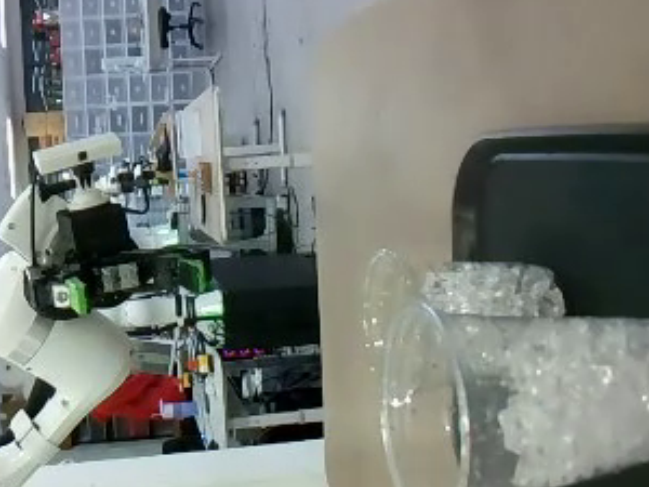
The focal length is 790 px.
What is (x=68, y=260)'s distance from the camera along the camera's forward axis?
2.139 feet

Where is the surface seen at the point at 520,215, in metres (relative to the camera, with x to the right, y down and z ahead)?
(0.118, -0.019, 0.468)

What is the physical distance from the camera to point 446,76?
1.869ft

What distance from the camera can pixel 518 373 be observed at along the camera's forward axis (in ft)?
0.874

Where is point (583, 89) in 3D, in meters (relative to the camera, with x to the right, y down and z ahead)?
(0.141, -0.084, 0.409)

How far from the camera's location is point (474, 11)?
0.517 meters

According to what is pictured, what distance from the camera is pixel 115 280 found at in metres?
0.660

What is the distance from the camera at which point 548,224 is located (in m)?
0.440

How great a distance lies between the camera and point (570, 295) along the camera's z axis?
42.0cm

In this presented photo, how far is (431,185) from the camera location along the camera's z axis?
608mm

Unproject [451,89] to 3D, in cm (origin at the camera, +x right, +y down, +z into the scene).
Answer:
(9.4, -11.2, 56.6)

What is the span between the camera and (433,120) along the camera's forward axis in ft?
1.971
